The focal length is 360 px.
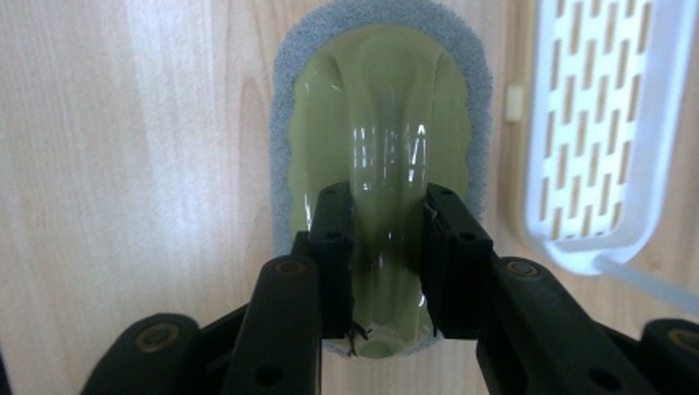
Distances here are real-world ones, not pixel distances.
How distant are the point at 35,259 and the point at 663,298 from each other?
33.5cm

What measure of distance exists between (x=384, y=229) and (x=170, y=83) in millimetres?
119

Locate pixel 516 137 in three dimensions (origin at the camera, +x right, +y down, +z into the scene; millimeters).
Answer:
(83, -29, 176)

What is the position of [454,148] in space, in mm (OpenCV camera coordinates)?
(34, -15, 115)

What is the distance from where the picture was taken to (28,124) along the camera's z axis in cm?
14.8

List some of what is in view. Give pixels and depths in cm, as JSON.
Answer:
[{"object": "white slotted rack", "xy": [609, 124], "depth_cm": 17.2}, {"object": "glossy green plastic grip", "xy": [383, 124], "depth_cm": 9.1}]

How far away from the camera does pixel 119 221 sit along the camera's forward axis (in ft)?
0.530

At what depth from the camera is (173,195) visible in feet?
0.534

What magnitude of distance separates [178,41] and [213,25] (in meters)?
0.016

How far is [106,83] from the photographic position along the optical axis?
0.149 m

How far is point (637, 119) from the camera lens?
17.3 centimetres

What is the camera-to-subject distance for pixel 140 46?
0.484 feet

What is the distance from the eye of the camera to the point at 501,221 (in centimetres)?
19.0

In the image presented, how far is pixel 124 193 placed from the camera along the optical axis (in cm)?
15.9

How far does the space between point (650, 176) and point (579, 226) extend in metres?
0.039

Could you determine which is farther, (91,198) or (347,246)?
(91,198)

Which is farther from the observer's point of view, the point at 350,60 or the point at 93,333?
the point at 93,333

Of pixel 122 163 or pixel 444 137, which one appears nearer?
pixel 444 137
